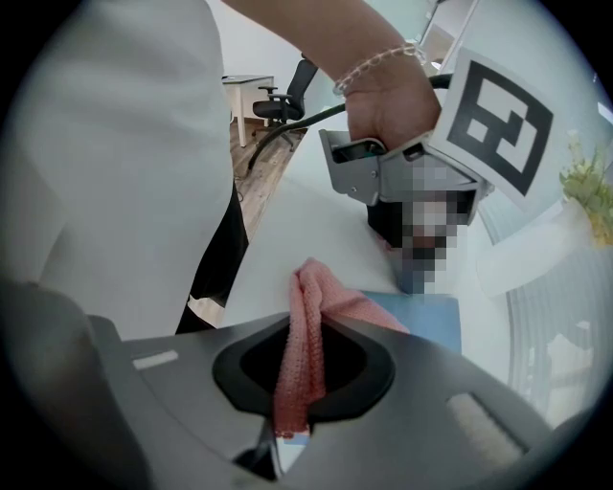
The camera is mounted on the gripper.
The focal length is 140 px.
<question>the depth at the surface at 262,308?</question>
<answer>The camera is 0.121 meters from the surface at 262,308.</answer>
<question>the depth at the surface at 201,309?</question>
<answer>The camera is 0.838 meters from the surface at 201,309.</answer>
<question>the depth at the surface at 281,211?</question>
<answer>The camera is 0.175 meters from the surface at 281,211.</answer>
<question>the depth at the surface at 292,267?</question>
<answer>The camera is 0.144 meters from the surface at 292,267.</answer>
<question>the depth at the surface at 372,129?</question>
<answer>The camera is 0.086 meters from the surface at 372,129.</answer>
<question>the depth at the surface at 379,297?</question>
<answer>The camera is 0.133 meters from the surface at 379,297.</answer>
